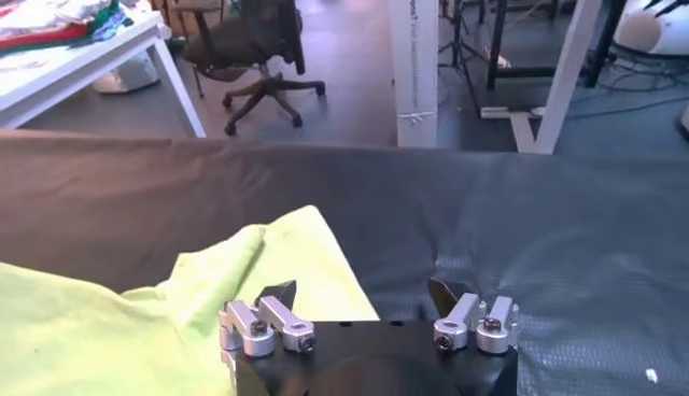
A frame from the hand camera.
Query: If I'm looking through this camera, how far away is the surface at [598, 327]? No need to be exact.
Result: 21 cm.
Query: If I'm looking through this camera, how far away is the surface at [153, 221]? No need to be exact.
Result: 33 cm.
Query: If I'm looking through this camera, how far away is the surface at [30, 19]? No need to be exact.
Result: 78 cm.
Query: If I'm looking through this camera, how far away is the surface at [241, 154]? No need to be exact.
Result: 39 cm.
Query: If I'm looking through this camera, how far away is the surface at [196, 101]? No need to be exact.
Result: 228 cm.
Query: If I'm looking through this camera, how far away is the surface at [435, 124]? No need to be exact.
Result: 103 cm.
